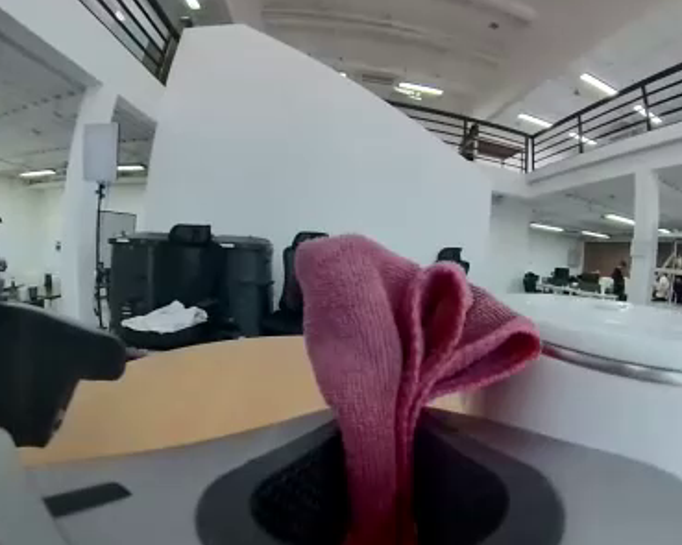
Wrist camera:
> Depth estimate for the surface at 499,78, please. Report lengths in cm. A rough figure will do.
approx. 532cm
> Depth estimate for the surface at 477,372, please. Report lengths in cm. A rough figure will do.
approx. 10cm
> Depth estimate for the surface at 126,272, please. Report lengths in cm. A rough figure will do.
approx. 216cm
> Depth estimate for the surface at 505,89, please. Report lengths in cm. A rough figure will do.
approx. 525cm
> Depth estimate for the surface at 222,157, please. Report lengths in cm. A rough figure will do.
approx. 287cm
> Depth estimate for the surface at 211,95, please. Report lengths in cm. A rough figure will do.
approx. 280cm
